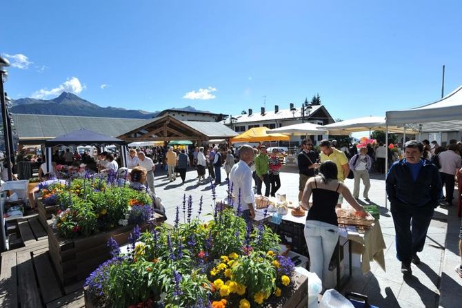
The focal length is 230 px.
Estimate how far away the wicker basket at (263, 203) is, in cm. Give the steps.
Edges: (254, 202), (273, 202)
Physical span: about 32.0 cm
Span in the image = 273 - 254 = 19 px
Depth = focal length * physical span / span in the image = 230 * 32.0 / 19 = 387.4 cm
